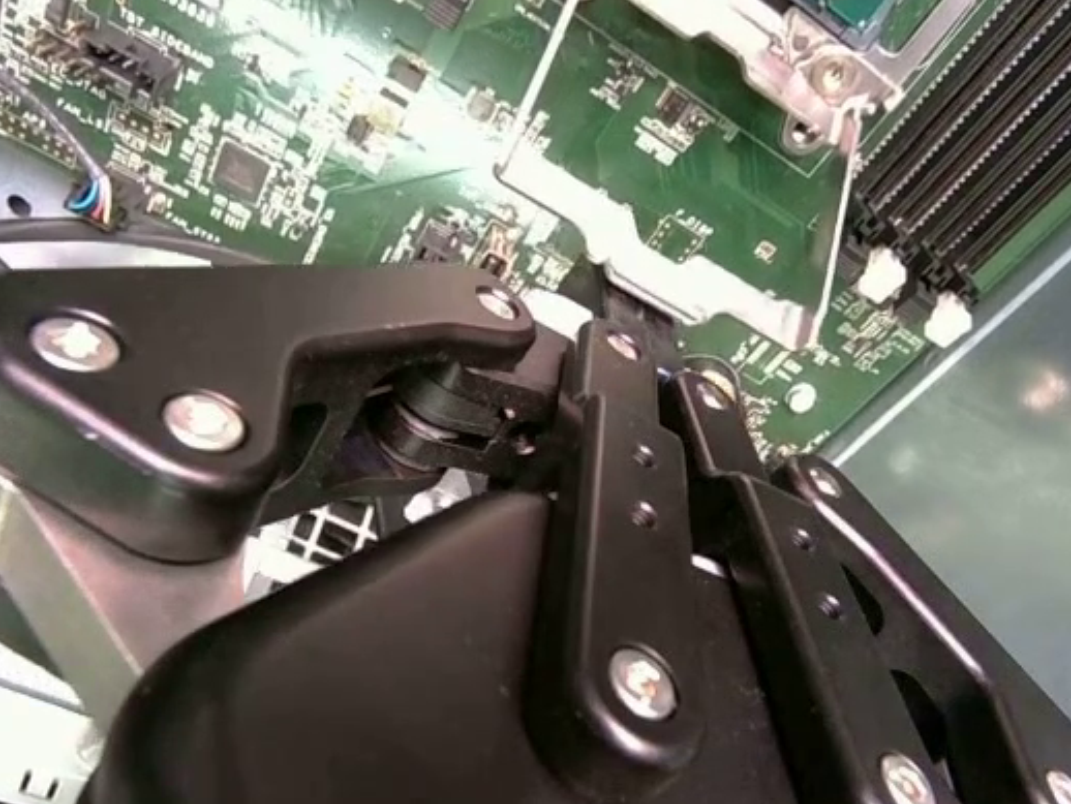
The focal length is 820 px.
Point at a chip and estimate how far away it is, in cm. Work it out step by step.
Pixel: (238, 172)
Edge pixels: (216, 161), (265, 183)
Span in pixels = √((265 − 216)² + (183 − 161)²) = 54 px
Actual span ≈ 1.1 cm
Depth = focal length × actual span ÷ span in pixels = 820 × 1.1 ÷ 54 = 16.7 cm
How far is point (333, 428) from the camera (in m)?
0.10
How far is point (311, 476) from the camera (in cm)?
10.3
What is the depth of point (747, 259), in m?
0.19
